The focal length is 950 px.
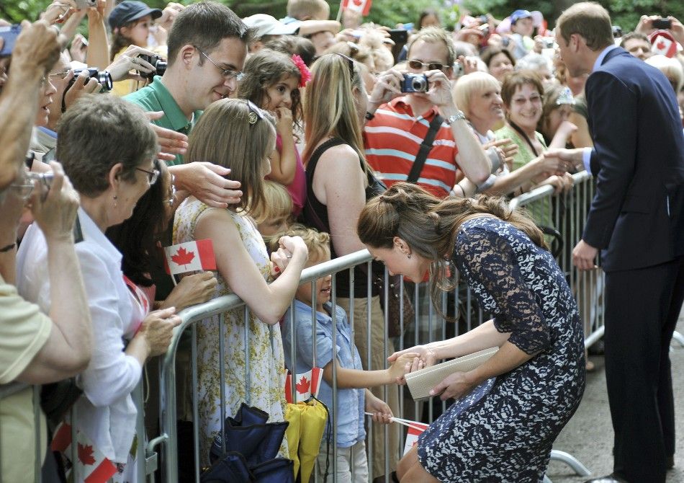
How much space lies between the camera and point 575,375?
338cm

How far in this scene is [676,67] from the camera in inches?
276

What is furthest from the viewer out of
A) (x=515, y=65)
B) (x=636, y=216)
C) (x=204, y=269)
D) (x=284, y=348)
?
(x=515, y=65)

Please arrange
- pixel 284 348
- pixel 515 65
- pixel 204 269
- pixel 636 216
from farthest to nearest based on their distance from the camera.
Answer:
pixel 515 65
pixel 636 216
pixel 284 348
pixel 204 269

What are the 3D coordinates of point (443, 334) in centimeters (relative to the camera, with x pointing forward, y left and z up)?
(488, -52, -48)

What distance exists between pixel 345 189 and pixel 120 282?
1797 millimetres

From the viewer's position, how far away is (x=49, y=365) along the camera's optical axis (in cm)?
227

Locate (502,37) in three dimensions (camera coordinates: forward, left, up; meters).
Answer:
(10.97, -1.86, 2.37)

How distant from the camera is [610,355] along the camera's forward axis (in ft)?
15.0

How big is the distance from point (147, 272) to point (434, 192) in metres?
2.31

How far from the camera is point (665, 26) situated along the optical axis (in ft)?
35.2

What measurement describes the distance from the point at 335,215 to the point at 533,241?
113 centimetres

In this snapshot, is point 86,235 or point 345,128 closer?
point 86,235

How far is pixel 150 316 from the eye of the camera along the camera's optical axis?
2820mm

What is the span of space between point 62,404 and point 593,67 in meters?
3.39

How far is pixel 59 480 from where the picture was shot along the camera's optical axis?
2518mm

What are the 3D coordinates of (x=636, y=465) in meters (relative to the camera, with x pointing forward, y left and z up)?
(4.46, -1.39, -1.05)

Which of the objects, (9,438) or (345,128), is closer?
(9,438)

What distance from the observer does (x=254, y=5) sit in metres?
16.7

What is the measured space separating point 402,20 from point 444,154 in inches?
520

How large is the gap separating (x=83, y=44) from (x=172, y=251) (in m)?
4.68

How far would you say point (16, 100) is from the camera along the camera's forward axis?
2213mm

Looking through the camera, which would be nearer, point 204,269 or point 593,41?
point 204,269
